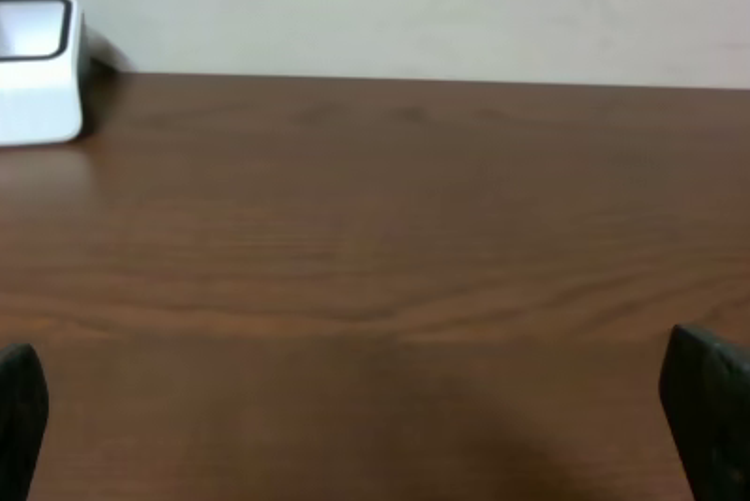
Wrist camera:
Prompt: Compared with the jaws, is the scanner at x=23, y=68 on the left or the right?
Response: Left

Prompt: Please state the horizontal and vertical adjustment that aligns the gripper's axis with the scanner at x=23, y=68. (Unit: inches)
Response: Left: 9.5 in, then down: 1.9 in

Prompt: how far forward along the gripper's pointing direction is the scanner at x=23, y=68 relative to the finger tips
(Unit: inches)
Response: 14.5 in

